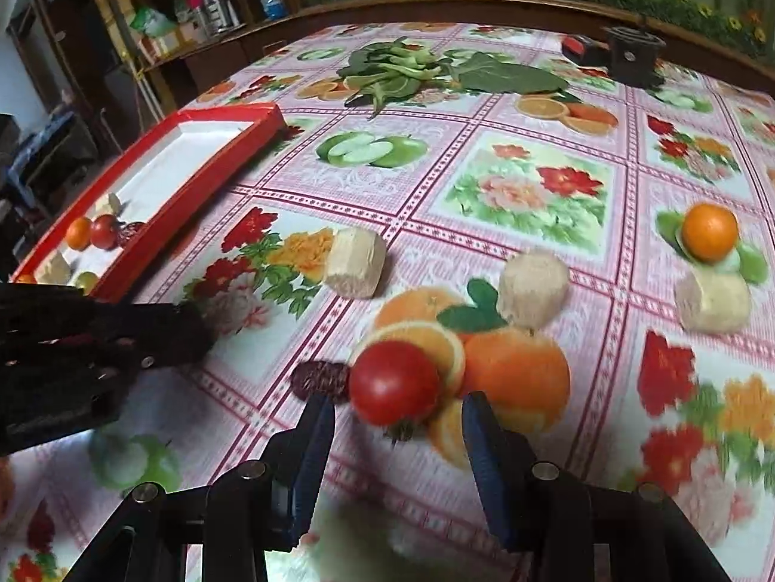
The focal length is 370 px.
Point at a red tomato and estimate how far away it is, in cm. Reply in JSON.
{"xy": [394, 383], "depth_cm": 11.8}
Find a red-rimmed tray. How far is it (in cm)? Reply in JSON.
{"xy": [175, 167], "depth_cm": 30.4}
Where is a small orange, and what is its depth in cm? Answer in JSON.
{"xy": [83, 237], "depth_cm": 24.9}
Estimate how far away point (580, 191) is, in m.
0.192
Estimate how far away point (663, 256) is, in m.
0.157
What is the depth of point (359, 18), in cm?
101.0
